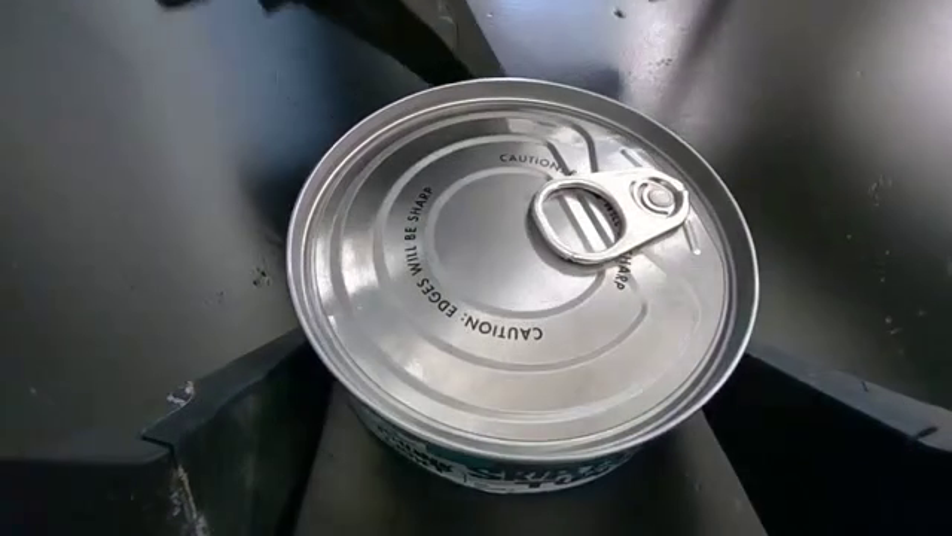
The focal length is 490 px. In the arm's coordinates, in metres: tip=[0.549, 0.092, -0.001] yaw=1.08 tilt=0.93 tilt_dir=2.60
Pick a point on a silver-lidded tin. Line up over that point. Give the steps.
Silver-lidded tin: pixel (524, 352)
Spot straight below the gripper: (522, 350)
Offset right in the image ≈ -0.005 m
Offset up in the image ≈ -0.013 m
Image right, in the arm's axes = (cos(yaw), sin(yaw)) = (cos(1.08), sin(1.08)) = (0.471, 0.882)
Image up, in the arm's axes = (-sin(yaw), cos(yaw)) = (-0.882, 0.471)
Move = offset right × image right + offset up × image up = -0.005 × (0.471, 0.882) + (-0.013) × (-0.882, 0.471) = (0.009, -0.011) m
New position = tip + move = (0.549, 0.092) + (0.009, -0.011) = (0.558, 0.081) m
Length of the move = √(0.009² + (-0.011)²) = 0.014 m
Lined up to begin with (within 0.02 m)? 0.014 < 0.02, so yes
